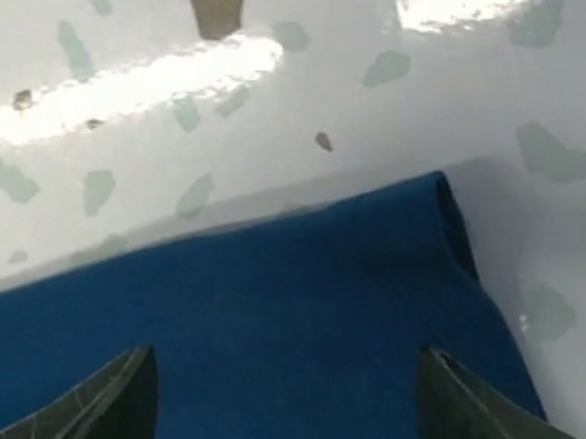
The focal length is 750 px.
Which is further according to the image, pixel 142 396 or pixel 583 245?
pixel 583 245

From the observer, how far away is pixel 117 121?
202mm

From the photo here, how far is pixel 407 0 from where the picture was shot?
168mm

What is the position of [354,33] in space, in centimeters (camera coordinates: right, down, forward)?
(1.4, -4.2, 17.4)

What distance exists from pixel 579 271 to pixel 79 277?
137 millimetres

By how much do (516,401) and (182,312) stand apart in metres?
0.09

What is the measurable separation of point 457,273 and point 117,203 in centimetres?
9.4

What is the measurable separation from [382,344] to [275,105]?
65mm

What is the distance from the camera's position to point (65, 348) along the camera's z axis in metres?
0.23

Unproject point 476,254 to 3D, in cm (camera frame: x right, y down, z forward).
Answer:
(4.3, 0.8, 17.7)

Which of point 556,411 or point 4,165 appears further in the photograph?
point 4,165

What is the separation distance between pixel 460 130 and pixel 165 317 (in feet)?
0.32

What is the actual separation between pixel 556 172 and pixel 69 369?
0.15 metres

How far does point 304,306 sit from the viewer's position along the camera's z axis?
0.635ft

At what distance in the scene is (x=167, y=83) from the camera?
19.4 cm

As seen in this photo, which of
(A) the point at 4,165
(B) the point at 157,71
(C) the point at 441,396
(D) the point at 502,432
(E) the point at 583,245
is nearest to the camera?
(D) the point at 502,432

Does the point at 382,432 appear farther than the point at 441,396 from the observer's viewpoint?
Yes

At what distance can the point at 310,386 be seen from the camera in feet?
0.65

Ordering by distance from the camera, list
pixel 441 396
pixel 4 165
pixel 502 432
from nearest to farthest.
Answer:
pixel 502 432 < pixel 441 396 < pixel 4 165

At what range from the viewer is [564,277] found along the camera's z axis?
0.17m

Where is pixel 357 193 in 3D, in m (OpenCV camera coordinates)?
(0.016, -0.006, 0.184)

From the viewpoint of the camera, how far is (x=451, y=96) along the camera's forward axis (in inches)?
6.69

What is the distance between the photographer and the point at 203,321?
0.675 ft
